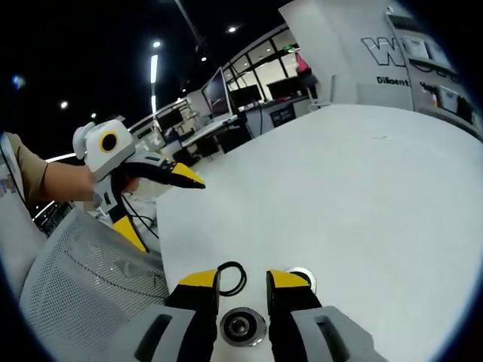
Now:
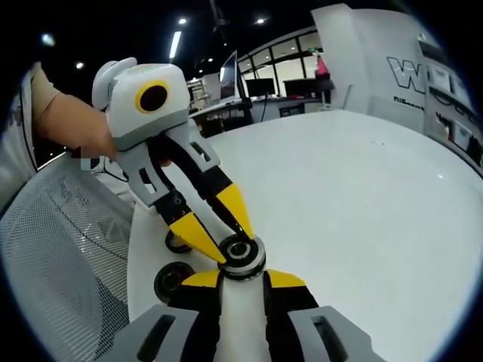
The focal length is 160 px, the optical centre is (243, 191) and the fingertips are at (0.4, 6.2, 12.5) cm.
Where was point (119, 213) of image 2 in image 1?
[137, 257]
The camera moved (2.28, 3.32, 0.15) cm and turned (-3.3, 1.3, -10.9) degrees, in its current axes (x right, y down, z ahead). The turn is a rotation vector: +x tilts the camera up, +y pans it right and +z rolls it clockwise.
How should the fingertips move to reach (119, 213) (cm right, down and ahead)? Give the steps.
In image 1: (137, 257)
Lens distortion: too large to triangulate
Estimated depth ≈ 23.7 cm
Right of the camera ≈ -23.6 cm
Down from the camera ≈ 4.1 cm
Offset = (right, down, depth) - fingertips = (-23.6, 4.1, 23.7) - (0.4, 6.2, 12.5) = (-24.0, -2.1, 11.2) cm
Between the fingers? no
